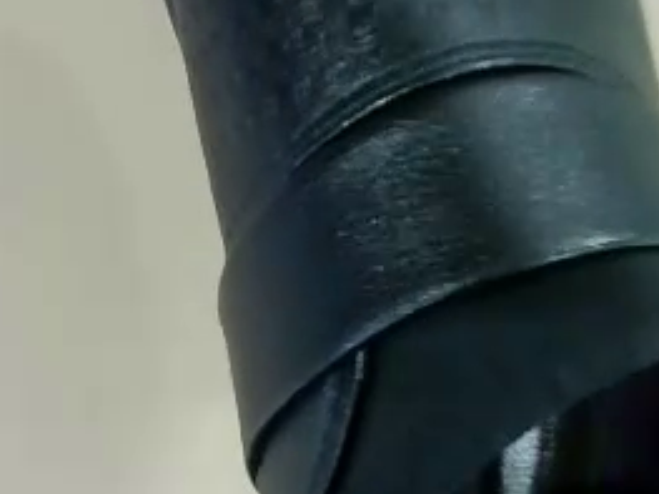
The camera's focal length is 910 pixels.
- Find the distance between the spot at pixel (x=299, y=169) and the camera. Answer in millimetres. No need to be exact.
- Roughly 98 mm.
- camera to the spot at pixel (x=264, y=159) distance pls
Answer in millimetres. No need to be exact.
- Roughly 102 mm.
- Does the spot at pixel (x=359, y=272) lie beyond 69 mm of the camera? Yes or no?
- Yes.
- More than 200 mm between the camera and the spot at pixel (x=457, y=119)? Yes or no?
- No.
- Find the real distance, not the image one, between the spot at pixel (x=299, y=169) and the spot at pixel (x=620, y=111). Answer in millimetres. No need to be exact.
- Roughly 36 mm.
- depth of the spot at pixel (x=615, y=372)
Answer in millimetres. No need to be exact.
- Roughly 85 mm.
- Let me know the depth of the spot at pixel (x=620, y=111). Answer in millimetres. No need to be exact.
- Roughly 97 mm.
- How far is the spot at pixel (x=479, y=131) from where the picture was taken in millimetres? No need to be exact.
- Roughly 92 mm.
